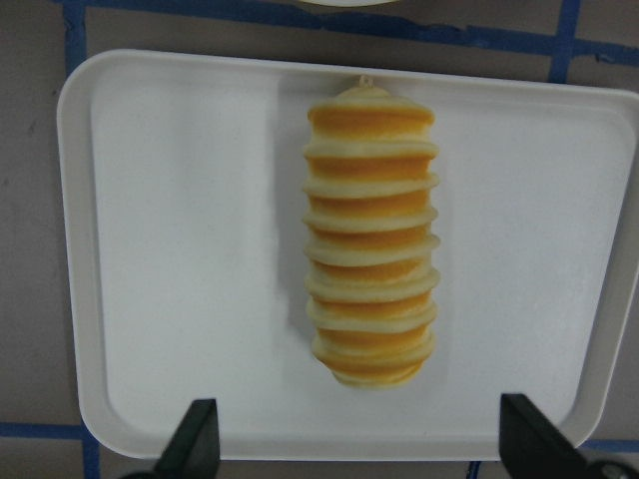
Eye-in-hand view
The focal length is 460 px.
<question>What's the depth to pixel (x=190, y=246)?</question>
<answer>248 mm</answer>
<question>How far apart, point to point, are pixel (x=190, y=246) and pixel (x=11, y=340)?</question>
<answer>115 mm</answer>
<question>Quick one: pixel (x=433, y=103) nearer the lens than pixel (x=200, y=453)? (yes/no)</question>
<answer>no</answer>
